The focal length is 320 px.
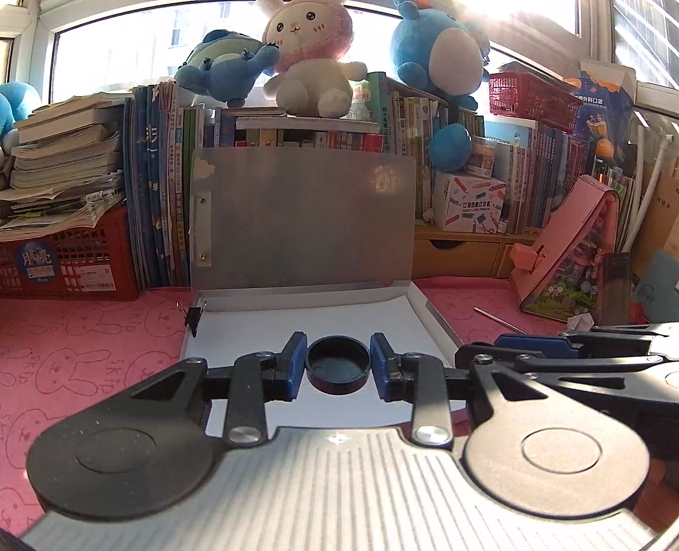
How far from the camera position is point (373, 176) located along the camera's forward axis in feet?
1.398

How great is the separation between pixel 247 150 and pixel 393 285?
0.272 metres

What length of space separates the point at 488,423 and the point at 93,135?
0.449 m

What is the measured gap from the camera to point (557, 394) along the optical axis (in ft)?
0.215

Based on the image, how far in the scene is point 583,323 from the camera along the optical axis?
38.1 cm

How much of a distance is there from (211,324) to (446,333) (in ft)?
0.928

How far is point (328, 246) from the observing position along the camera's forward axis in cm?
43.4

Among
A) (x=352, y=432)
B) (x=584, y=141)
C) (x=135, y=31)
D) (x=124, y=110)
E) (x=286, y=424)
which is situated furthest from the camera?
(x=584, y=141)

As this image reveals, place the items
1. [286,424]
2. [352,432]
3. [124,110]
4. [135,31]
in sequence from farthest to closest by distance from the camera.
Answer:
[135,31] > [124,110] > [286,424] > [352,432]

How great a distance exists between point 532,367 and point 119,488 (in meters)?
0.140

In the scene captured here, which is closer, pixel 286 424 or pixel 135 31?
pixel 286 424

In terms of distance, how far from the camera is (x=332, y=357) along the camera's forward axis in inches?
5.91

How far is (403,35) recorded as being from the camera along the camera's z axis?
0.413 metres

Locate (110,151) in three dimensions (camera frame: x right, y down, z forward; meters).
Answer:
(-0.286, -0.144, 0.301)

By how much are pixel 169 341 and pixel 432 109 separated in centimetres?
51.3

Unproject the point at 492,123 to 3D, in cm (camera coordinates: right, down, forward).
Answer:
(31.1, -29.3, 54.6)

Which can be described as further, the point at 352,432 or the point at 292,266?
the point at 292,266

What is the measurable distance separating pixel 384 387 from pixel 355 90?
19.18 inches

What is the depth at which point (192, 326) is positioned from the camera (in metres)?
0.315

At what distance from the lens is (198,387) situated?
80 mm

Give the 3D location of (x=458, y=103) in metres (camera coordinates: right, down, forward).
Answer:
(0.213, -0.293, 0.486)

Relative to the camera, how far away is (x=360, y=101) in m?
0.466

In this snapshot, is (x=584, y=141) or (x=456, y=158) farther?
(x=584, y=141)
